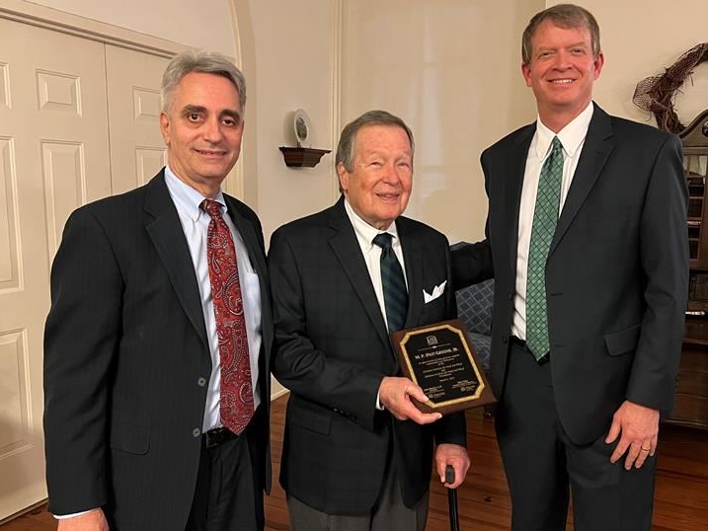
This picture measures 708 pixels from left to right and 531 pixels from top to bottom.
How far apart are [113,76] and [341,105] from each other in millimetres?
2364

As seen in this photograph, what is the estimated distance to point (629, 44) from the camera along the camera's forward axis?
161 inches

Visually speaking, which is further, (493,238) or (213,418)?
(493,238)

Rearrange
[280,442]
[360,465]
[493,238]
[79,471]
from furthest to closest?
[280,442] > [493,238] > [360,465] > [79,471]

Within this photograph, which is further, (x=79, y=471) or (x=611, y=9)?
(x=611, y=9)

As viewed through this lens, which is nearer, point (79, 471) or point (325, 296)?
point (79, 471)

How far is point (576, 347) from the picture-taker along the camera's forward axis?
1644 millimetres

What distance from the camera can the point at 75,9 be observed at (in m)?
3.12

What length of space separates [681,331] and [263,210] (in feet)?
11.0

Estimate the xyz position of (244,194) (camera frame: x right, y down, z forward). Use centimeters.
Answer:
(-73, -47, 433)

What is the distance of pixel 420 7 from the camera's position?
514 cm

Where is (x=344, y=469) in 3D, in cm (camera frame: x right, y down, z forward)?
(-2, 48, 152)

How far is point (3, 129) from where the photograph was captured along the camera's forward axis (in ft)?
9.33

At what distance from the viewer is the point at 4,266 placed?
2.88m

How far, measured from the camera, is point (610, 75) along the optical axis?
4.14 metres

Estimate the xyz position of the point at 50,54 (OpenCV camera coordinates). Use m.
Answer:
(-1.40, -0.97, 3.03)

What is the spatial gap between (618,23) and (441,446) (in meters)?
3.45

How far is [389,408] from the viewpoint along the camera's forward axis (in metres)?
1.46

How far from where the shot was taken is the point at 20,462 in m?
3.00

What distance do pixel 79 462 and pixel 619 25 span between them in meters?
4.06

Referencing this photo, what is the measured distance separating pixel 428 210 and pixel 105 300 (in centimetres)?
422

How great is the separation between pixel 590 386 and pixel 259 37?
141 inches

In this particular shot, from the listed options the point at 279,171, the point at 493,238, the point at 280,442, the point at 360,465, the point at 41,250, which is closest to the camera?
the point at 360,465
